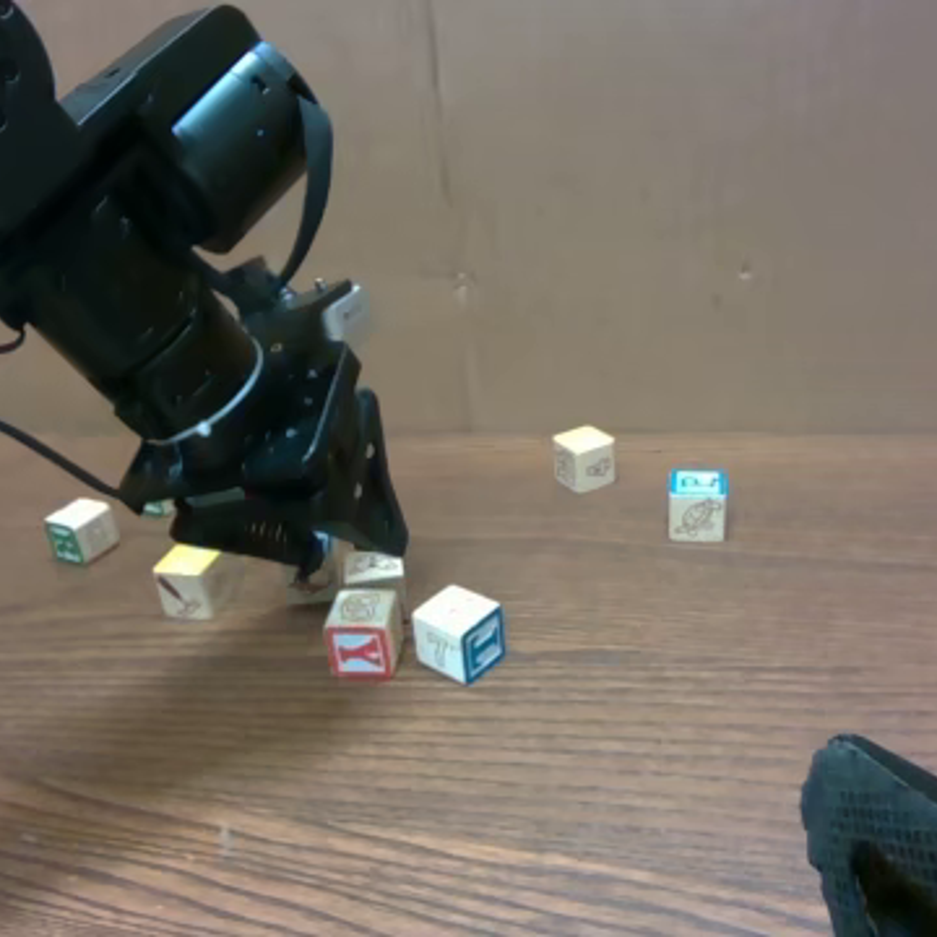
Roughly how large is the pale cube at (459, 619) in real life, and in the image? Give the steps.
True size ~ 4.4 cm
Edge pixels: (459, 586), (459, 680)
Apparent size = 680 - 586 = 94 px
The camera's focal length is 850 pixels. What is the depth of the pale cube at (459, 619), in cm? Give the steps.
Distance = focal length * true size / apparent size = 850 * 4.4 / 94 = 39.8 cm
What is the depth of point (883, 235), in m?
0.517
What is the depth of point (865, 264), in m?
0.527
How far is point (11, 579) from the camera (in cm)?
53.7
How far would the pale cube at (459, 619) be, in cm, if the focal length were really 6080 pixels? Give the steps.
Distance = focal length * true size / apparent size = 6080 * 4.4 / 94 = 284.6 cm
